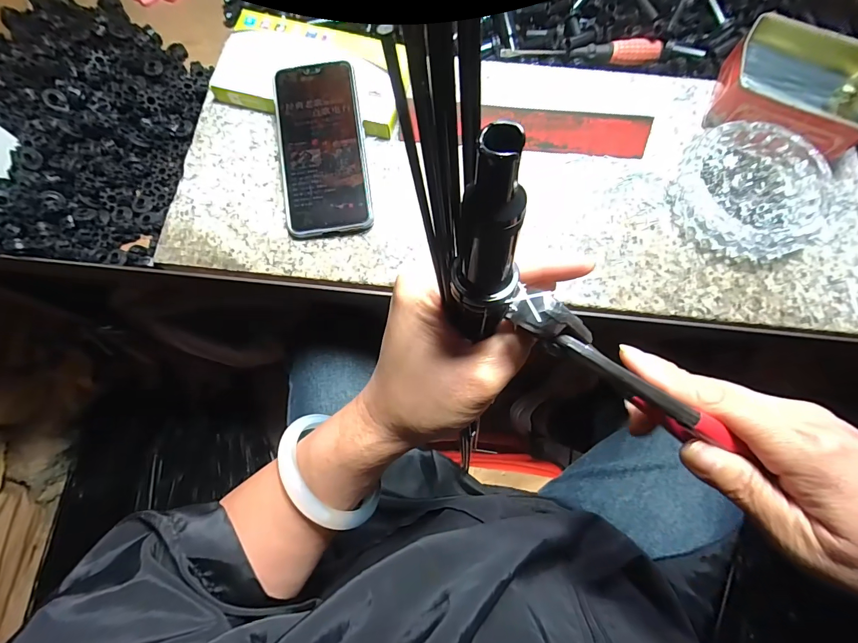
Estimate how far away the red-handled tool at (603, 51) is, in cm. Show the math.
Edges: (501, 58), (676, 42)
Actual span parallel to the image plane ~ 18.0 cm
Span in pixels = sqrt((676 - 501)**2 + (58 - 42)**2) = 176 px
Focal length ~ 390 px
Depth = focal length * actual span / span in pixels = 390 * 18.0 / 176 = 39.9 cm
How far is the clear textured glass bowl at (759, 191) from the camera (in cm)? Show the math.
Edges: (666, 191), (831, 191)
Actual span parallel to the image plane ~ 14.7 cm
Span in pixels = 831 - 666 = 165 px
Depth = focal length * actual span / span in pixels = 390 * 14.7 / 165 = 34.7 cm
